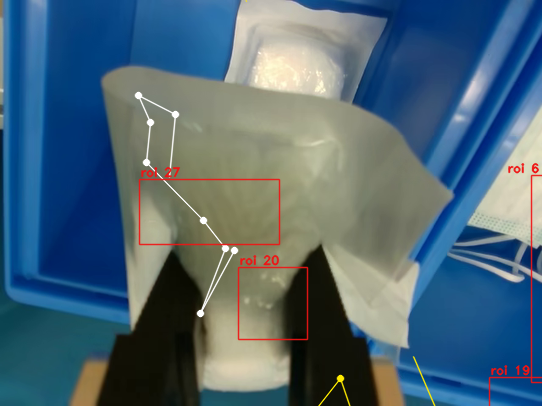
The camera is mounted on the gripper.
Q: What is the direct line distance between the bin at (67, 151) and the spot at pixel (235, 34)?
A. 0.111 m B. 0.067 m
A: A
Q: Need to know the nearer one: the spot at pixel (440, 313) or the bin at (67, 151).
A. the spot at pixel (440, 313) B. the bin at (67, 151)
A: B
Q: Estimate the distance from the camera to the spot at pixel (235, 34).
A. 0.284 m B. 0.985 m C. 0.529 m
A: A
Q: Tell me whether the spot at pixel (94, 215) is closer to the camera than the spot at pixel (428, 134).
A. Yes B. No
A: B
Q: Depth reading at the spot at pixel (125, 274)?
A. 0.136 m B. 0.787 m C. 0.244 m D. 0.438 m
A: C
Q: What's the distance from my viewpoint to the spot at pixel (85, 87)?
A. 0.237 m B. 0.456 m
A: A
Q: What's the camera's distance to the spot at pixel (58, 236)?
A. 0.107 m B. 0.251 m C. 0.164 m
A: B
